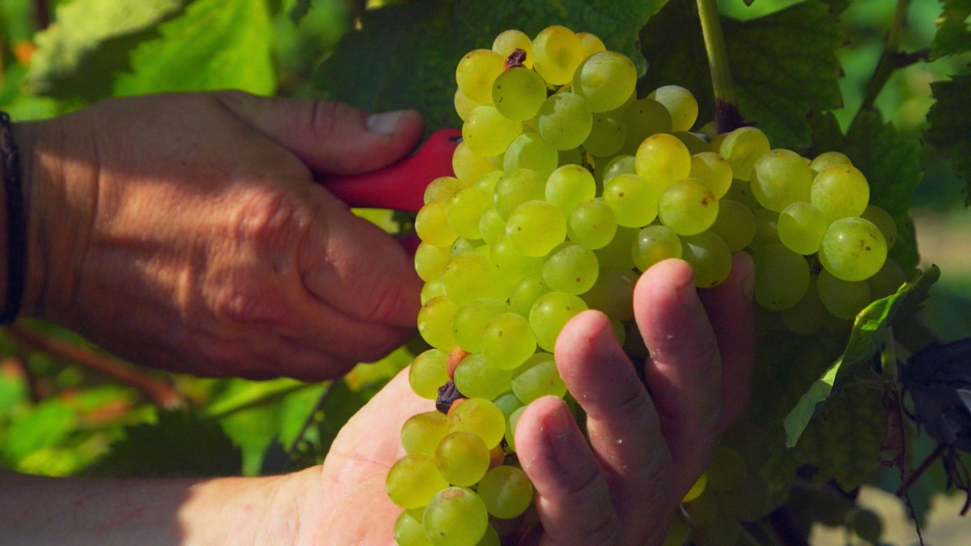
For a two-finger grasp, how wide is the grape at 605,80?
0.6 inches

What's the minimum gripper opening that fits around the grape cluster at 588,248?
4.7 inches

